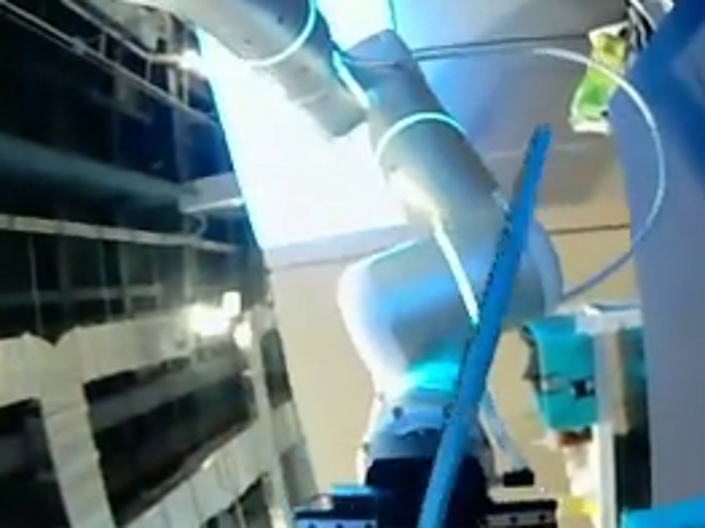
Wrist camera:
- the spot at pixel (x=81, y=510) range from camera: 4.109 meters
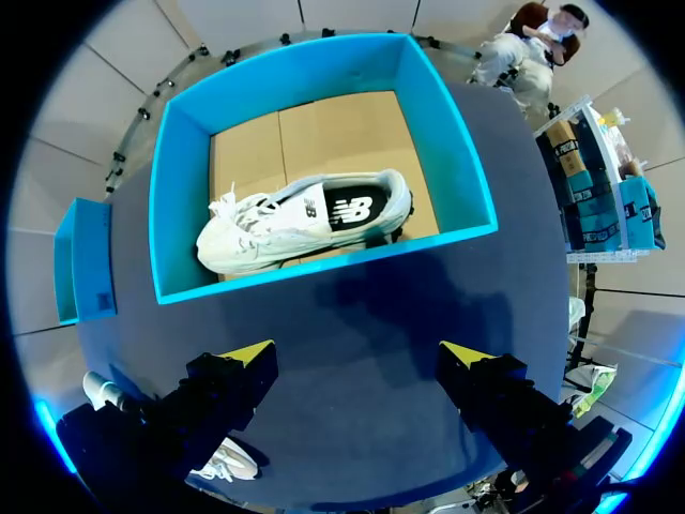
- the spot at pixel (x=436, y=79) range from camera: 0.189 meters
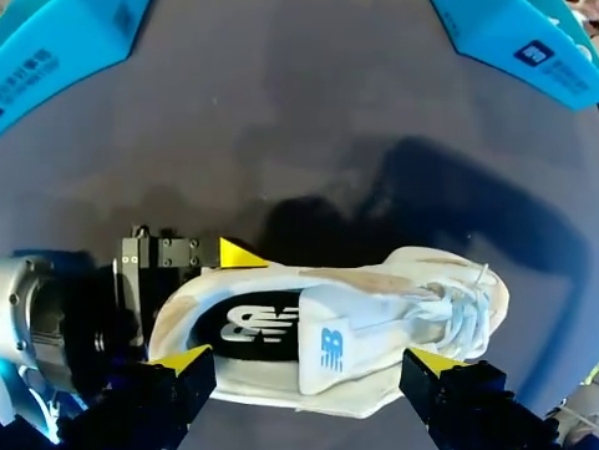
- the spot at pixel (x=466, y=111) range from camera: 0.242 meters
